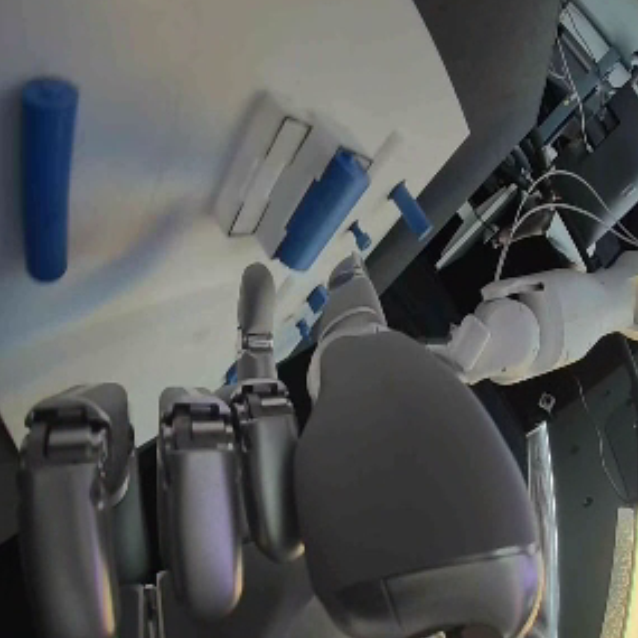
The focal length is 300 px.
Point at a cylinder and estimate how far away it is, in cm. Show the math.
Pixel: (323, 209)
Edges: (283, 263), (359, 158)
Size in pixels = sqrt((359 - 283)^2 + (263 - 158)^2) = 130 px
Actual size ≈ 6.1 cm
Distance from the camera = focal length * actual size / size in pixels = 300 * 6.1 / 130 = 14.1 cm
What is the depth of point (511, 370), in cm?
32.0
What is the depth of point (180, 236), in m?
0.126
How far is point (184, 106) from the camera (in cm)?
8.0
